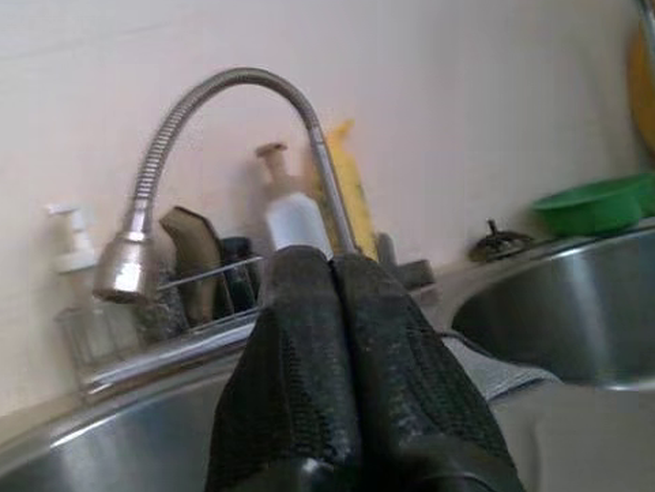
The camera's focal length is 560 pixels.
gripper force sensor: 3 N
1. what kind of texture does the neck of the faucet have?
it has closely spaced rings running along it, like a coiled metal hose.
2. Between the spot at pixel column 210, row 8 and the flexible faucet near column 160, row 149, which is nearer the lens?
The flexible faucet near column 160, row 149.
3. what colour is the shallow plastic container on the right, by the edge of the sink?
green
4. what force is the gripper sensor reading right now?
the gripper force sensor is reading 3 N.
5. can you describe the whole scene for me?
the gripper is reaching over a stainless steel double sink set against a pale wall. a bendy faucet arches over the left side, with pump bottles and a wire rack behind it. a plastic container and a dark metal sink strainer sit near the basin on the right.
